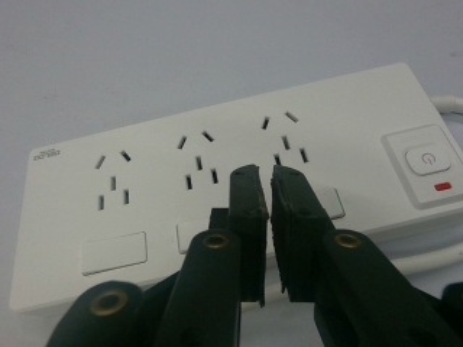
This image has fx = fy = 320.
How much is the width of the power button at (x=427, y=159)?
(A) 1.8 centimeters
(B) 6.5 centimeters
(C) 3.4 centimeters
(A) 1.8 centimeters
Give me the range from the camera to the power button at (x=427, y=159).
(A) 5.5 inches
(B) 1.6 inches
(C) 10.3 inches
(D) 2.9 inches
(A) 5.5 inches
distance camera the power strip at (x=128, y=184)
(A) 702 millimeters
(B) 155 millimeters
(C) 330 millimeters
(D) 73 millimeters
(B) 155 millimeters
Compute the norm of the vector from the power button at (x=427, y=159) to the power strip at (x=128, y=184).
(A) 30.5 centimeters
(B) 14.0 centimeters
(B) 14.0 centimeters
